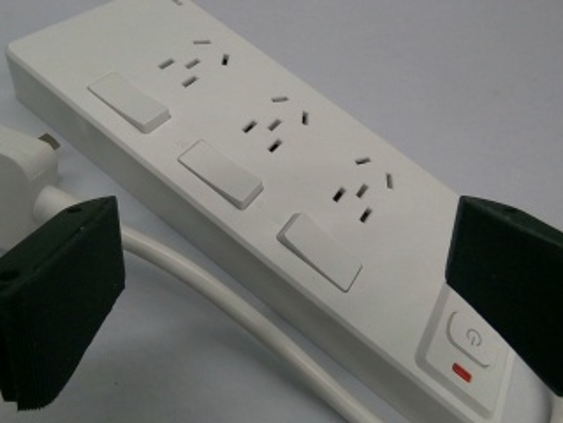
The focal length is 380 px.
The range from the camera to the surface at (x=438, y=221) is 6.2 inches.
The surface at (x=472, y=316) sits 5.3 inches from the camera.
Along the camera's viewing axis, the surface at (x=331, y=161) is 6.1 inches out.
The camera sees the surface at (x=16, y=87) at a depth of 5.8 inches.
As far as I can tell, the surface at (x=282, y=288) is 5.0 inches from the camera.
The nearer to the camera, of the surface at (x=333, y=335) and the surface at (x=437, y=34), is the surface at (x=333, y=335).
